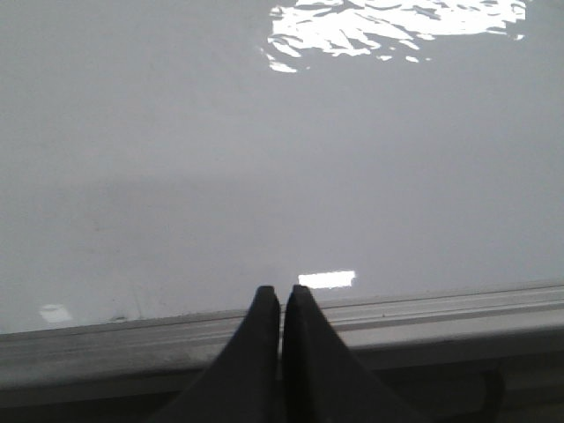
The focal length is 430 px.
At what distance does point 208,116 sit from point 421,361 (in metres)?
0.129

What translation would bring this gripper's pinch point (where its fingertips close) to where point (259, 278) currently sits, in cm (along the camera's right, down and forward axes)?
(-0.9, 0.2, 6.2)

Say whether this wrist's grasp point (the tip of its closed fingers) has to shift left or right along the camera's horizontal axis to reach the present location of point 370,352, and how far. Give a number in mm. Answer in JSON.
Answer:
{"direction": "right", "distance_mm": 34}

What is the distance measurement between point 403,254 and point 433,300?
0.072 ft

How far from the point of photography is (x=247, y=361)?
7.7 centimetres

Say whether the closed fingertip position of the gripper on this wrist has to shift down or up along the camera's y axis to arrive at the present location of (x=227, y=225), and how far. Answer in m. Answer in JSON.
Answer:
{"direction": "up", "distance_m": 0.020}

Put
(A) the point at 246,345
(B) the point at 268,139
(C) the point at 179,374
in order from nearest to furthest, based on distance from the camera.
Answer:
(A) the point at 246,345 → (C) the point at 179,374 → (B) the point at 268,139

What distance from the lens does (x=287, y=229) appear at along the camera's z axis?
17.9cm

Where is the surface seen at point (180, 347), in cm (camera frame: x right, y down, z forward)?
(-3.9, 5.8, 16.5)

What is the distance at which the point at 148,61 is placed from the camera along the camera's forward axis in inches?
7.24

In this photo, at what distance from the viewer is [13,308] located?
0.175m

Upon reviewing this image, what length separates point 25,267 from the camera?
17.7 centimetres

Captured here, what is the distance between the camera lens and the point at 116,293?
0.583 feet

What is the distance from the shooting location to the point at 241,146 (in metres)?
0.182

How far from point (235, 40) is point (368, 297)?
12.1 centimetres

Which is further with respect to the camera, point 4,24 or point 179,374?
point 4,24

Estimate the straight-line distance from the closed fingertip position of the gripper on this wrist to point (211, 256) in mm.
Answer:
69

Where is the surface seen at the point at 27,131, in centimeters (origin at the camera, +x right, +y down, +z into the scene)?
(-10.5, -2.6, 18.1)

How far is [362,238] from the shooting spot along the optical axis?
179mm

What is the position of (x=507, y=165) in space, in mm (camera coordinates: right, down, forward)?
(92, -12, 180)

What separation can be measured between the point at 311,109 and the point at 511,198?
0.089m

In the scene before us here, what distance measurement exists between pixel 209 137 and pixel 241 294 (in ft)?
0.218

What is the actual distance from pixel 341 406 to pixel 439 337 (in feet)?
0.398

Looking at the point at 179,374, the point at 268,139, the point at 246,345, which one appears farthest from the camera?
the point at 268,139

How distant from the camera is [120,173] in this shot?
0.181 meters

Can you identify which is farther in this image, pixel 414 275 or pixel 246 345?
pixel 414 275
